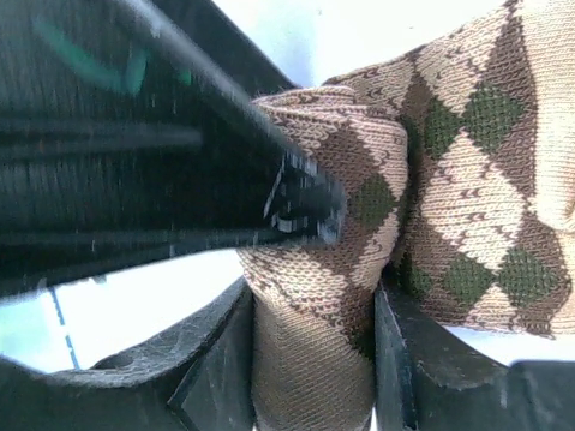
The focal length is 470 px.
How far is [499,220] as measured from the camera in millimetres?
105

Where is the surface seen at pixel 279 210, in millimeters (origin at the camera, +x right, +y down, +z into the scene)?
(-1, -1, 94)

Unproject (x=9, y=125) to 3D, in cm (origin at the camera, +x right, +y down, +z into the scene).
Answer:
(-3.9, -1.3, 7.1)

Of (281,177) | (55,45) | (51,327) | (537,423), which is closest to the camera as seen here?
(537,423)

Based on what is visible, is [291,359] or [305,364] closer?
[291,359]

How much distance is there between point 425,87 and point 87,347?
0.298m

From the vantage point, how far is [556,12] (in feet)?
0.278

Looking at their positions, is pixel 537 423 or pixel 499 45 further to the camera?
pixel 499 45

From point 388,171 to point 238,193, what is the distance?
0.040m

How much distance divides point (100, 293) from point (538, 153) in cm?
27.8

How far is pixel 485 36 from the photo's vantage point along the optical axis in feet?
0.321

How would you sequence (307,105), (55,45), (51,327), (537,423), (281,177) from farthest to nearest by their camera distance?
(51,327) > (307,105) > (281,177) > (55,45) > (537,423)

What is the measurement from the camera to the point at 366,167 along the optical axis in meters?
0.109

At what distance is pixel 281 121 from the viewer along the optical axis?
0.108m

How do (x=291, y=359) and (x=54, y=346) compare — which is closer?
(x=291, y=359)

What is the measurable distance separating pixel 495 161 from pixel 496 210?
11 mm

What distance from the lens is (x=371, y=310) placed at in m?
0.120

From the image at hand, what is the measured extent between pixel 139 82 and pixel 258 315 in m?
0.065

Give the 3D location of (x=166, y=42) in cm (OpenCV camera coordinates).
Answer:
(-1.9, -2.7, 7.5)

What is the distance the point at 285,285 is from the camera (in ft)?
0.366

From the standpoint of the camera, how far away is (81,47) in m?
0.070

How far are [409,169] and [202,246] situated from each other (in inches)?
2.37

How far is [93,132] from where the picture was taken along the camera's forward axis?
7.5 centimetres
